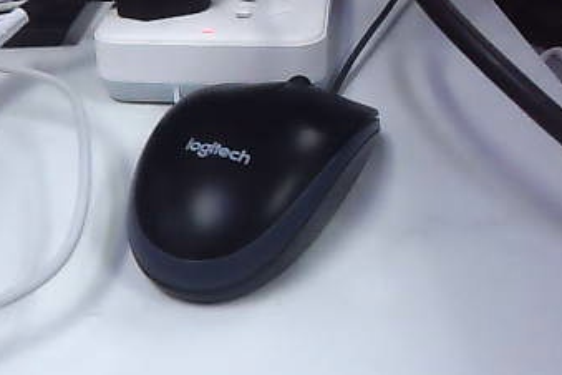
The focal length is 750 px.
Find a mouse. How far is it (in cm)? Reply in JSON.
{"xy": [247, 168], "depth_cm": 20.9}
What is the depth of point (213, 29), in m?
0.292
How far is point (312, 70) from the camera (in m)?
0.287
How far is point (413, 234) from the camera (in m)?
0.232
